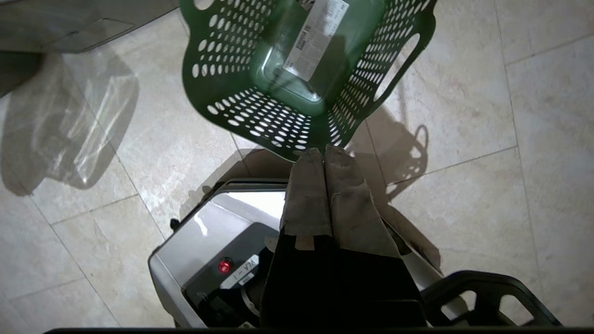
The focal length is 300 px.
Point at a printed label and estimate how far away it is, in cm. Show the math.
Location: (316, 37)
Endpoints: (301, 28), (329, 43)
Span in pixels = √((329 - 301)² + (43 - 28)²) = 32 px
Actual span ≈ 7.4 cm
Distance from the camera = focal length × actual span / span in pixels = 300 × 7.4 / 32 = 69.4 cm
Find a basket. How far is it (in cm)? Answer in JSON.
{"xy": [297, 78], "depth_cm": 74.2}
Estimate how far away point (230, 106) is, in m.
0.553
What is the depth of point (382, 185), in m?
0.824
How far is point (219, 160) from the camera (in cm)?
82.4
